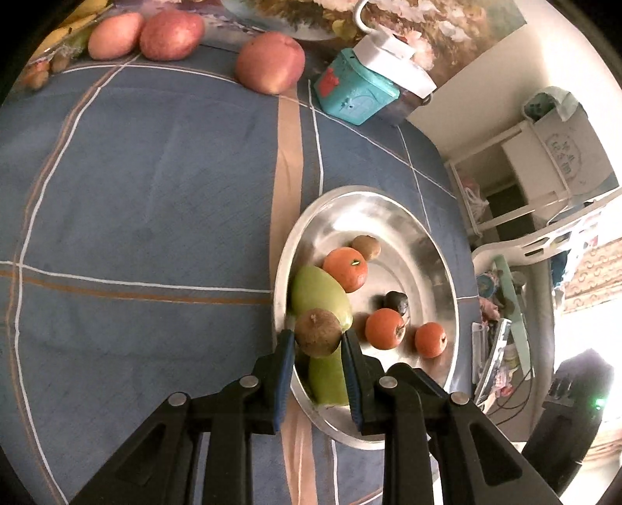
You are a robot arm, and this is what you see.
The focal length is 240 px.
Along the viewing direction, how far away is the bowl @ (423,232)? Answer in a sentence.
It's roughly 25.0cm from the lens.
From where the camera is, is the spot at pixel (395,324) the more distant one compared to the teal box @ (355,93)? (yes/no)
no
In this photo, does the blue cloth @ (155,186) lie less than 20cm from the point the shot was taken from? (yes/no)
yes
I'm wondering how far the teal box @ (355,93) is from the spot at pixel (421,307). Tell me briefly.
~27.2cm
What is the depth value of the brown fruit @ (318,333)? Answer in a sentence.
The brown fruit @ (318,333) sits about 11.8cm away.
